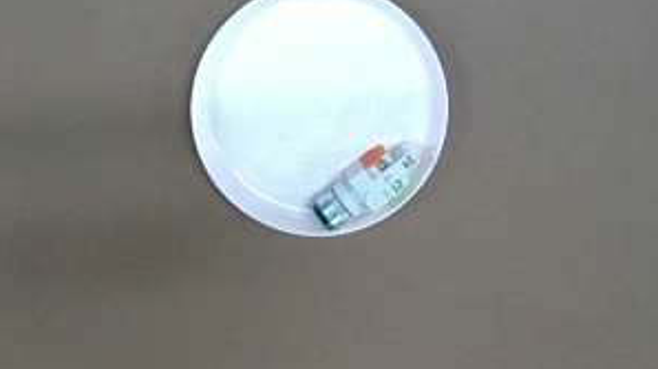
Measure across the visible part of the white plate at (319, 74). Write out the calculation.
True span ≈ 18.5 cm
Edges: (190, 109), (447, 109)
Span in pixels = 447 - 190 = 257 px
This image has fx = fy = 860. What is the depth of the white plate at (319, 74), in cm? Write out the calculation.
Distance = focal length · true span / span in pixels = 860 · 18.5 / 257 = 61.9 cm
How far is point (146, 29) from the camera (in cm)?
62.2
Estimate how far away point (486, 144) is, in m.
0.64
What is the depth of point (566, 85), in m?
0.63
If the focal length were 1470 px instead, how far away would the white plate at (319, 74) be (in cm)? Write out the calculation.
Distance = focal length · true span / span in pixels = 1470 · 18.5 / 257 = 105.8 cm
